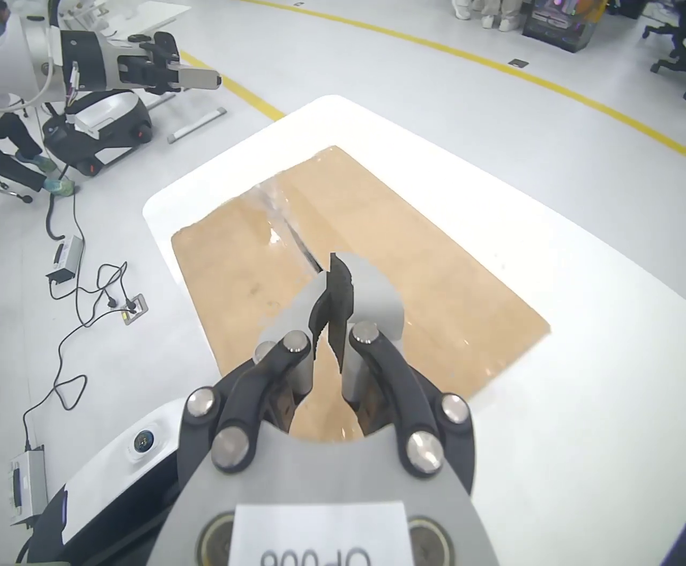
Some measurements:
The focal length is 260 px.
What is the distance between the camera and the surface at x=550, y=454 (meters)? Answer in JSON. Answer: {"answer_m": 0.275}
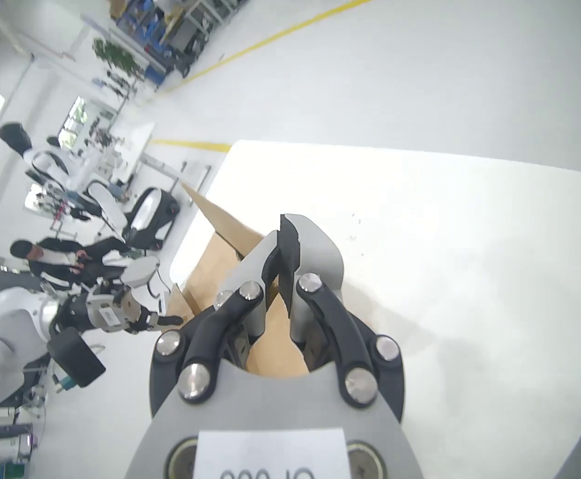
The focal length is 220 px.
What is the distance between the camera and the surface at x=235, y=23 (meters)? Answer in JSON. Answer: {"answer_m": 3.347}
